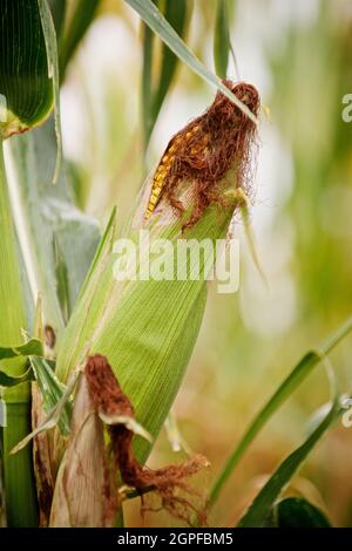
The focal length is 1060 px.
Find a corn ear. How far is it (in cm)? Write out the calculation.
Location: (166, 304)
Endpoints: (137, 455), (239, 86)
Size in the image = √((239 - 137)² + (455 - 86)²) = 383 px
Actual size ≈ 20.0 cm
Depth = focal length · actual size / size in the image = 1060 · 20.0 / 383 = 55.4 cm
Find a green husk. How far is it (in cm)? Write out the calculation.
Location: (143, 321)
Endpoints: (136, 453), (230, 171)
Size in the image = √((230 - 136)² + (453 - 171)²) = 297 px
Actual size ≈ 15.5 cm
Depth = focal length · actual size / size in the image = 1060 · 15.5 / 297 = 55.3 cm
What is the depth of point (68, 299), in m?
0.659
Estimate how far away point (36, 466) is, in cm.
55.8
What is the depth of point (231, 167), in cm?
55.4
